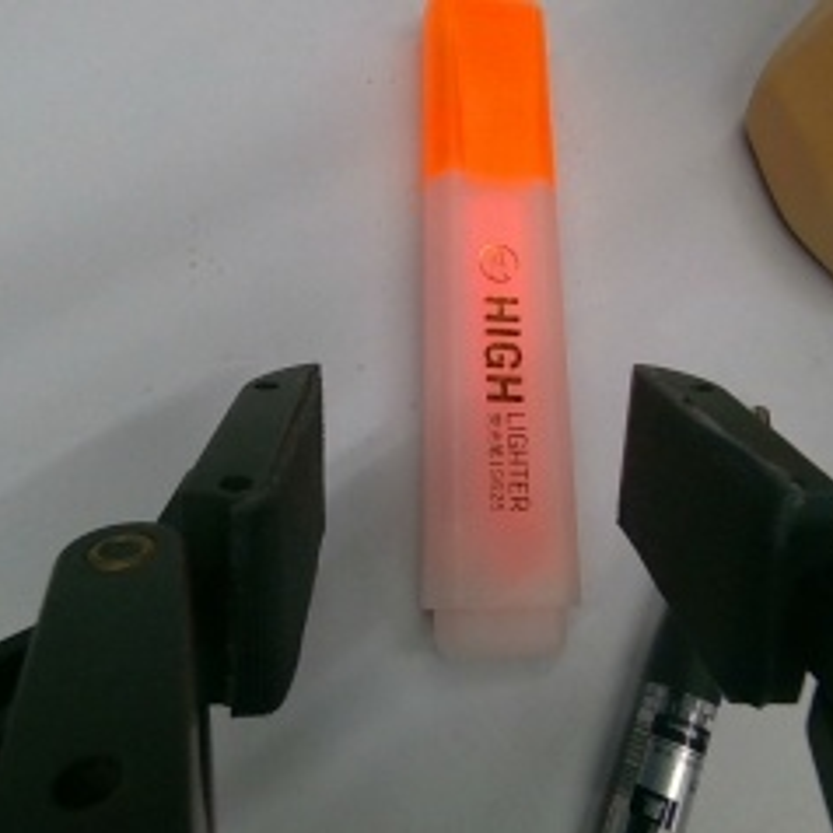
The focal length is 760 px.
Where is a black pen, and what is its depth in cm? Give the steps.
Pixel: (656, 771)
Edges: (632, 724), (706, 743)
Span in the image = sqrt((706 - 632)^2 + (743 - 724)^2) = 76 px
Physical span ≈ 1.2 cm
Distance = focal length * physical span / span in the image = 760 * 1.2 / 76 = 12.0 cm
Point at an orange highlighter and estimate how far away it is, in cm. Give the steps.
Pixel: (498, 435)
Edges: (425, 329), (561, 329)
Span in the image = 561 - 425 = 136 px
Physical span ≈ 2.3 cm
Distance = focal length * physical span / span in the image = 760 * 2.3 / 136 = 12.9 cm
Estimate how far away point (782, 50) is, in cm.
14.3
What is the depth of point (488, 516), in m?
0.115
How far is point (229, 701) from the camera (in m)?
0.077
